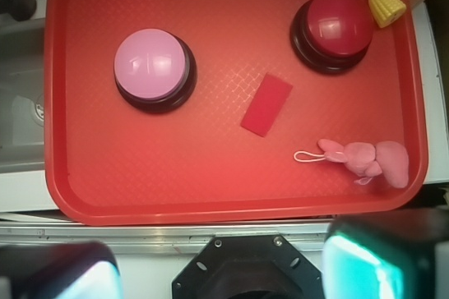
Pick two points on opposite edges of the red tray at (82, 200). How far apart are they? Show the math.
True size: about 41.4 cm
Edges: (44, 93), (421, 93)
Apparent size = 421 - 44 = 377 px
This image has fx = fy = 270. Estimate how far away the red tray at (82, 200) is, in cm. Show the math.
Depth = focal length * true size / apparent size = 270 * 41.4 / 377 = 29.6 cm
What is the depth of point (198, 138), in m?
0.295
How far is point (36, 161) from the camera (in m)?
0.291
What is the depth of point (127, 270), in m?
0.287
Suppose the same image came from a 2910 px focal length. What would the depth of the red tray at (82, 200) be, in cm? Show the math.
Depth = focal length * true size / apparent size = 2910 * 41.4 / 377 = 319.6 cm
